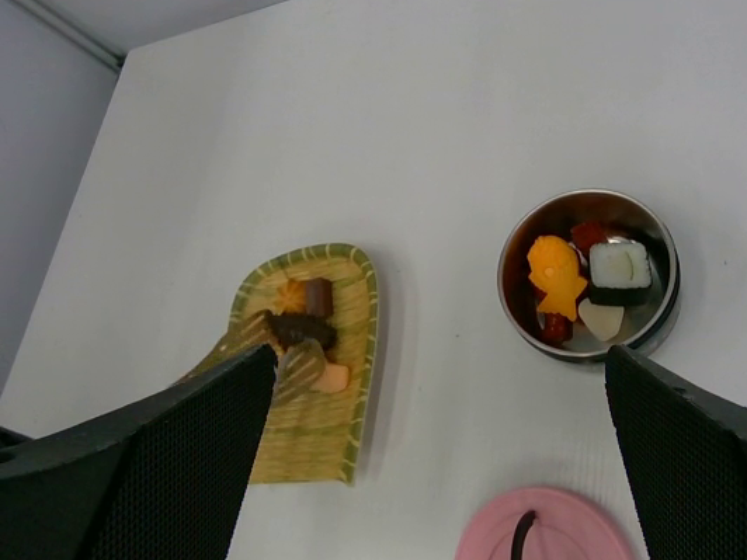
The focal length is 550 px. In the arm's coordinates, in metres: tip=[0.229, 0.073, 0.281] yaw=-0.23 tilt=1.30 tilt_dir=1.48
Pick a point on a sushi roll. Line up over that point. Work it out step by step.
Sushi roll: pixel (619, 264)
Spot straight below the gripper: (608, 446)
Gap right in the picture: about 0.026 m
Gap up in the picture: about 0.117 m
Picture right, in the arm's axes = (cos(yaw), sin(yaw)) = (cos(-0.23), sin(-0.23)) = (0.974, -0.228)
Picture up, in the arm's axes = (-sin(yaw), cos(yaw)) = (0.228, 0.974)
Move = gap right * picture right + gap up * picture up = 0.026 * (0.974, -0.228) + 0.117 * (0.228, 0.974) = (0.052, 0.108) m
New position = tip + move = (0.229, 0.073) + (0.052, 0.108) = (0.281, 0.181) m
Length of the move = sqrt(0.052^2 + 0.108^2) = 0.120 m
Lined up before moving (within 0.02 m)? 0.120 >= 0.02, so no
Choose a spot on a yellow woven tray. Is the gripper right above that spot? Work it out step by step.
Yellow woven tray: pixel (311, 442)
Spot straight below the gripper: (608, 446)
Gap right in the picture: about -0.239 m
Gap up in the picture: about 0.009 m
Picture right, in the arm's axes = (cos(yaw), sin(yaw)) = (cos(-0.23), sin(-0.23)) = (0.974, -0.228)
Picture up, in the arm's axes = (-sin(yaw), cos(yaw)) = (0.228, 0.974)
Move = gap right * picture right + gap up * picture up = -0.239 * (0.974, -0.228) + 0.009 * (0.228, 0.974) = (-0.231, 0.063) m
New position = tip + move = (0.229, 0.073) + (-0.231, 0.063) = (-0.002, 0.136) m
Length of the move = sqrt((-0.231)^2 + 0.063^2) = 0.239 m
Lined up (within 0.02 m)? 0.239 >= 0.02, so no
